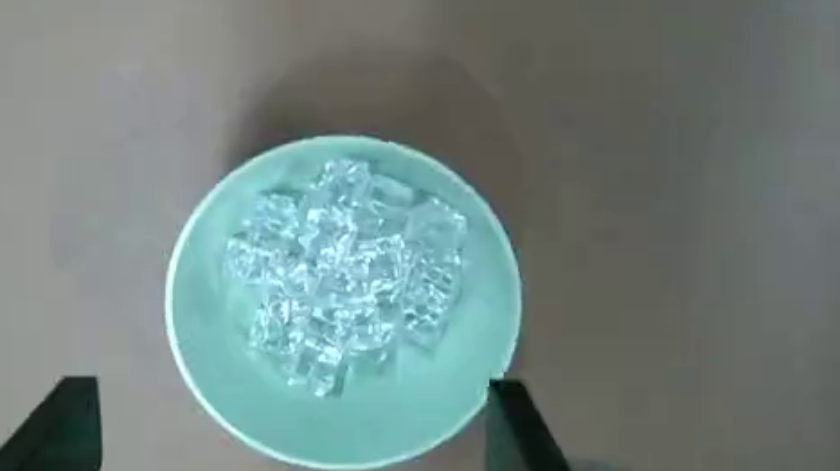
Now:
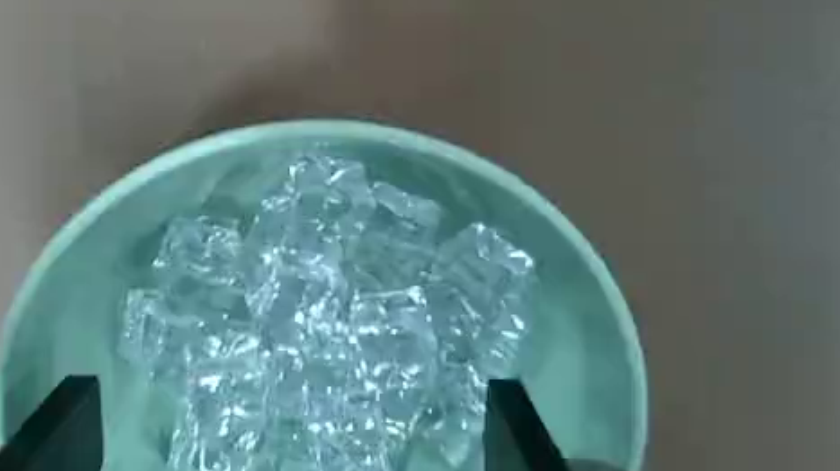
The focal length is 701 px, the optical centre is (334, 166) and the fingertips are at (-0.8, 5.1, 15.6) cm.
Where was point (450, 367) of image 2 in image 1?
[418, 284]
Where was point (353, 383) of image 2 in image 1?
[360, 294]
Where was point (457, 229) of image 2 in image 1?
[422, 200]
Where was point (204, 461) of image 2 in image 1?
[270, 343]
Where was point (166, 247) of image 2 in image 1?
[253, 209]
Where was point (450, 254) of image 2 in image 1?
[418, 215]
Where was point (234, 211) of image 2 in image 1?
[293, 188]
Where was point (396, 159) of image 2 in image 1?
[386, 159]
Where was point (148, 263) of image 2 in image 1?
[242, 219]
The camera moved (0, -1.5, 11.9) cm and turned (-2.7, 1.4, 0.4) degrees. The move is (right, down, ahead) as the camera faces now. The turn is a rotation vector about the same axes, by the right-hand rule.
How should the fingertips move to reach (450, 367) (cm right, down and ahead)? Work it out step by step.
Same point in image 1: (418, 284)
Lens distortion: small
With the camera's turn undone = (418, 284) rotated by (2.7, -1.4, -0.4) degrees = (401, 249)
Disparity in y = 249 - 367 = -118 px
Pixels from centre = 249 - 166 = 83 px
Depth = (focal length * move down - pixels from centre * move ahead) / disparity = (701 * (-1.5) - 83 * 11.9) / (-118) = (-1051.5 - 987.7) / (-118) = -2039.2 / (-118) = 17.3 cm
Right of the camera = (x - centre x) * depth / focal length = (450 - 334) * 17.3 / 701 = 2.9 cm
Down from the camera = (y - centre y) * depth / focal length = (367 - 166) * 17.3 / 701 = 5.0 cm
From the fingertips = (right, down, depth) - fingertips = (2.9, 5.0, 17.3) - (-0.8, 5.1, 15.6) = (3.7, -0.1, 1.7) cm
Between the fingers? no
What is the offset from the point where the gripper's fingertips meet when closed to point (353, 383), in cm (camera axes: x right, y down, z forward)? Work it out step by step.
Same point in image 1: (360, 294)
Lens distortion: small
With the camera's turn undone = (360, 294) rotated by (2.7, -1.4, -0.4) degrees = (343, 260)
Disparity in y = 260 - 383 = -123 px
Pixels from centre = 260 - 166 = 94 px
Depth = (focal length * move down - pixels from centre * move ahead) / disparity = (701 * (-1.5) - 94 * 11.9) / (-123) = (-1051.5 - 1118.6) / (-123) = -2170.1 / (-123) = 17.6 cm
Right of the camera = (x - centre x) * depth / focal length = (353 - 334) * 17.6 / 701 = 0.5 cm
Down from the camera = (y - centre y) * depth / focal length = (383 - 166) * 17.6 / 701 = 5.4 cm
From the fingertips = (right, down, depth) - fingertips = (0.5, 5.4, 17.6) - (-0.8, 5.1, 15.6) = (1.3, 0.3, 2.0) cm
Between the fingers? no
